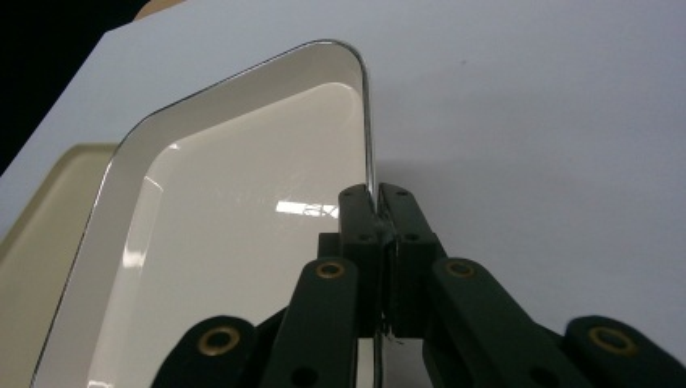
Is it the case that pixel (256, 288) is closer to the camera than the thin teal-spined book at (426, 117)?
Not visible
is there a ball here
Nope
